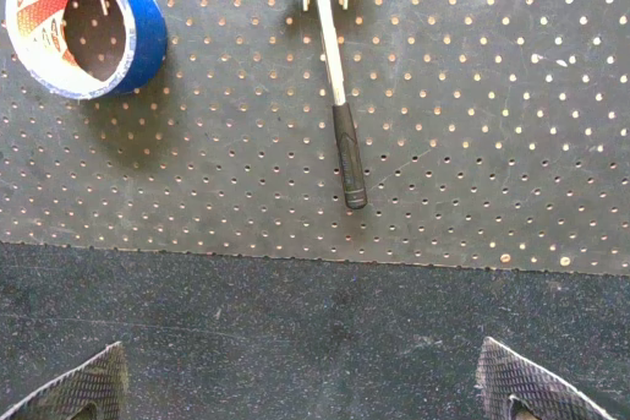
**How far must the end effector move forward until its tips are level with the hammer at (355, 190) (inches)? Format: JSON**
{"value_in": 8.8}

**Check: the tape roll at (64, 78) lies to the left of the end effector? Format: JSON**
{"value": true}

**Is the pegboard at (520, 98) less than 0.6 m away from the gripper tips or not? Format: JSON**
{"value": true}

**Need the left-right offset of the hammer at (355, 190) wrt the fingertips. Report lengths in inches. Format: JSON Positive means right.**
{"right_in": 1.5}

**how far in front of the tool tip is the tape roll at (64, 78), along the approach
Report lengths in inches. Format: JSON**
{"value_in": 9.2}

